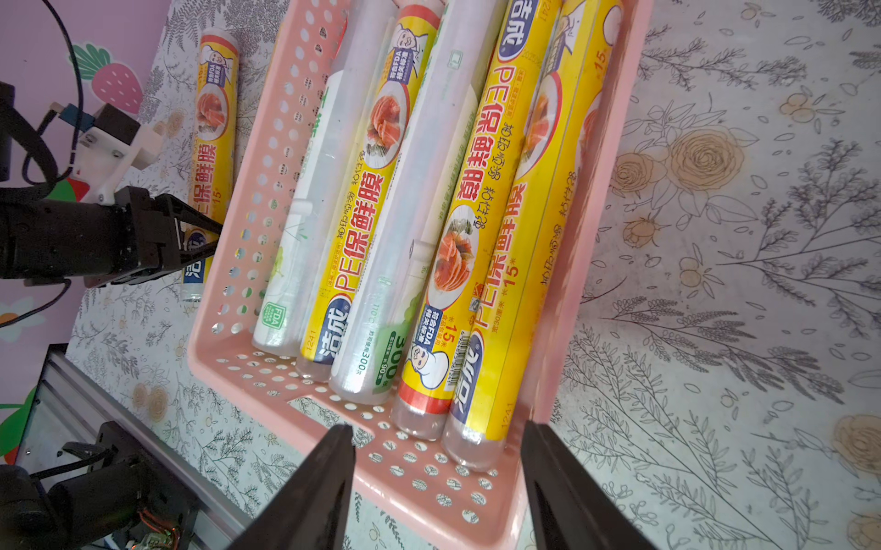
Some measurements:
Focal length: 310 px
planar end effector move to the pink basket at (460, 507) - Right: 13 millimeters and down: 90 millimeters.
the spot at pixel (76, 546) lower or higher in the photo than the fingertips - Lower.
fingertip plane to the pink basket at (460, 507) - 31 millimeters.
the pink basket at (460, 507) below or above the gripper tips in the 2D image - Below.
